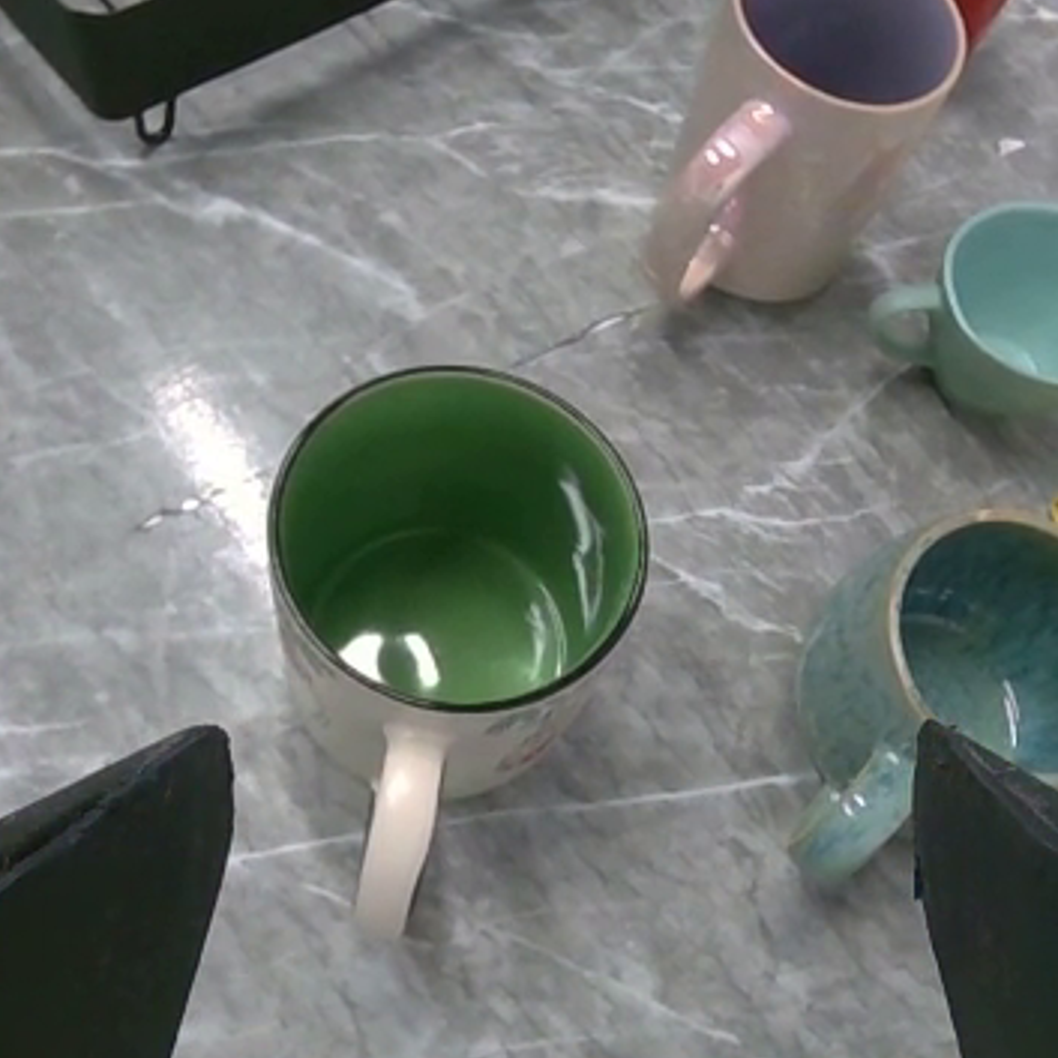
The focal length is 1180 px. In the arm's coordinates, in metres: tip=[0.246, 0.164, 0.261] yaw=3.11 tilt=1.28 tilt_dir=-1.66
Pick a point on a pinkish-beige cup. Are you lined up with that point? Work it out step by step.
Pinkish-beige cup: pixel (834, 61)
Where the gripper would land if lowered straight down: (446, 965)
Gap right in the image ~ 0.123 m
Gap up in the image ~ 0.326 m
Image right, in the arm's axes = (cos(yaw), sin(yaw)) = (cos(3.11), sin(3.11)) = (-1.000, 0.032)
Image up, in the arm's axes = (-sin(yaw), cos(yaw)) = (-0.032, -1.000)
Move = gap right * image right + gap up * image up = 0.123 * (-1.000, 0.032) + 0.326 * (-0.032, -1.000) = (-0.133, -0.322) m
Goal = tip + move = (0.246, 0.164) + (-0.133, -0.322) = (0.113, -0.158) m
Length of the move = sqrt((-0.133)**2 + (-0.322)**2) = 0.348 m
Lined up (within 0.02 m)? 0.348 >= 0.02, so no
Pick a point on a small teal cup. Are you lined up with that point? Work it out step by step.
Small teal cup: pixel (993, 624)
Where the gripper would land if lowered straight down: (446, 965)
Gap right in the image ~ 0.192 m
Gap up in the image ~ 0.123 m
Image right, in the arm's axes = (cos(yaw), sin(yaw)) = (cos(3.11), sin(3.11)) = (-1.000, 0.032)
Image up, in the arm's axes = (-sin(yaw), cos(yaw)) = (-0.032, -1.000)
Move = gap right * image right + gap up * image up = 0.192 * (-1.000, 0.032) + 0.123 * (-0.032, -1.000) = (-0.196, -0.117) m
Goal = tip + move = (0.246, 0.164) + (-0.196, -0.117) = (0.050, 0.047) m
Length of the move = sqrt((-0.196)**2 + (-0.117)**2) = 0.228 m
Lined up (within 0.02 m)? 0.228 >= 0.02, so no
